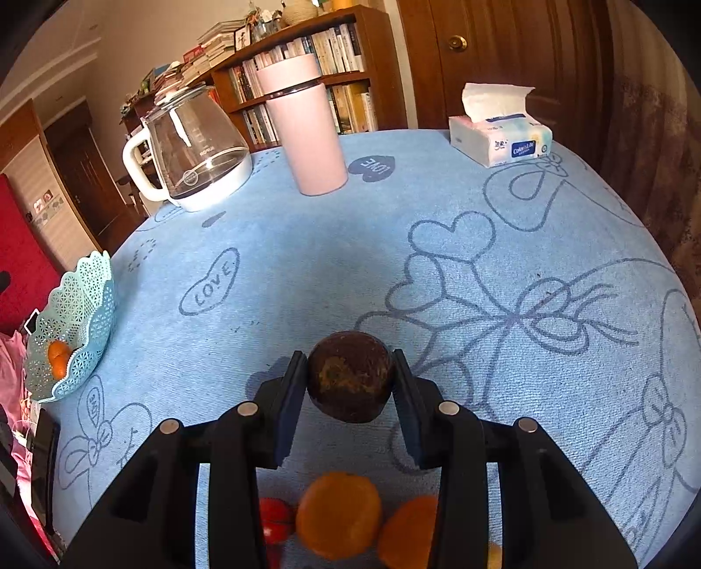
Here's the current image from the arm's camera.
(1) For this image, determine the depth of the red fruit near <276, 514>. Report lengths in centimetres.
Solution: 8.9 centimeters
(2) Judging by the image, how wide do you think the dark brown round fruit near <351, 370> is? Report lengths in centimetres.
Solution: 3.4 centimeters
(3) What's the camera's distance to the dark brown round fruit near <351, 370>? Report lengths in centimetres.
Solution: 10.1 centimeters
